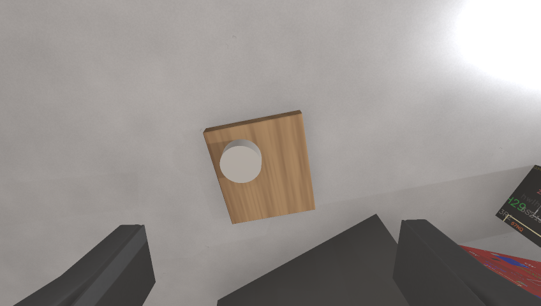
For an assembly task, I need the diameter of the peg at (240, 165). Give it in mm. 23 millimetres
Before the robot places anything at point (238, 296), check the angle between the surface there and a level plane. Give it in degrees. 90 degrees
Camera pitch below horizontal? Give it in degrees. 66 degrees
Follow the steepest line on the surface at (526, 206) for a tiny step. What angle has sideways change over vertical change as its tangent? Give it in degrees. 0 degrees
